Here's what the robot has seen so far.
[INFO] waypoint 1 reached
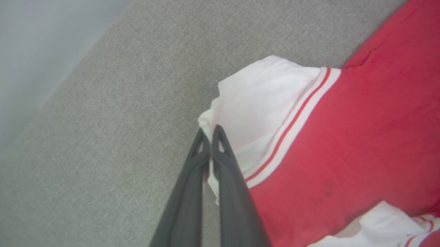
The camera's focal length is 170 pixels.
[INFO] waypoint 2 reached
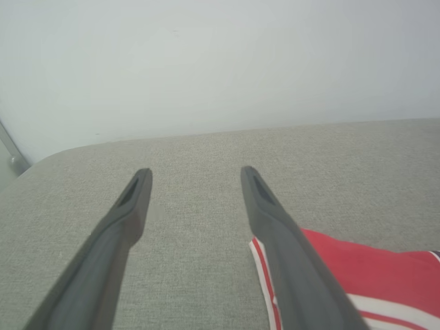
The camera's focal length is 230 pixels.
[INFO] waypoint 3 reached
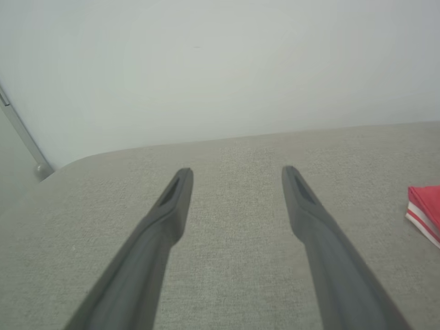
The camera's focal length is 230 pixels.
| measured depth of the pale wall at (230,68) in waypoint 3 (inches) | 21.6 |
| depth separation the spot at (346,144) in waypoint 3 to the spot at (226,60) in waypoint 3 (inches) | 7.5 |
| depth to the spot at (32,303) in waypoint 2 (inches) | 7.3 |
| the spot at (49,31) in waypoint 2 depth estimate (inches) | 18.7 |
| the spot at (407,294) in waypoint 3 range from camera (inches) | 6.2 |
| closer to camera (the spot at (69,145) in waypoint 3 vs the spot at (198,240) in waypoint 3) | spot at (198,240) in waypoint 3 |
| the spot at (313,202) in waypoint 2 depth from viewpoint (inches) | 10.1 |
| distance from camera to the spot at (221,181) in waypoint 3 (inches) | 12.5 |
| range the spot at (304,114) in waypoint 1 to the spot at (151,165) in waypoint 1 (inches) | 6.5 |
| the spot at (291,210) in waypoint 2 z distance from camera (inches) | 9.8 |
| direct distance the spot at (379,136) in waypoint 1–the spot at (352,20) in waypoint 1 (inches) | 4.8 |
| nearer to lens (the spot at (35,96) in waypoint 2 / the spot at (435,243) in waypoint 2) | spot at (435,243) in waypoint 2 |
